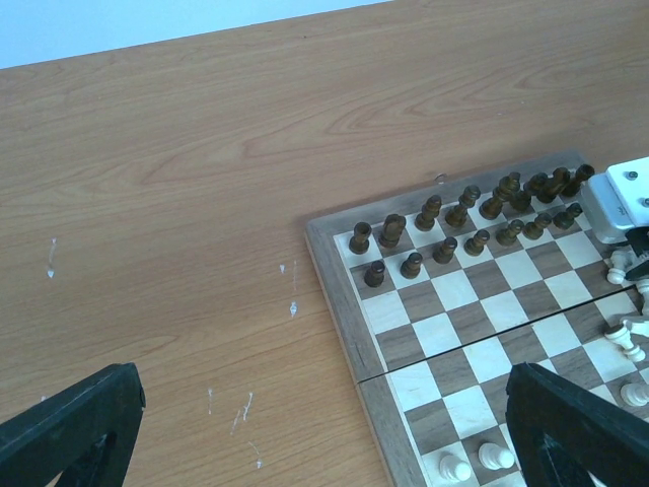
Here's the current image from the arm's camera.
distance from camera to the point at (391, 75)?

That's 0.470m.

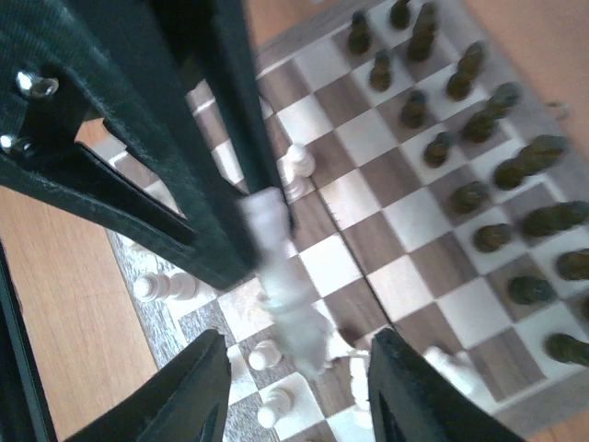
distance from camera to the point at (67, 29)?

That's 0.062m.

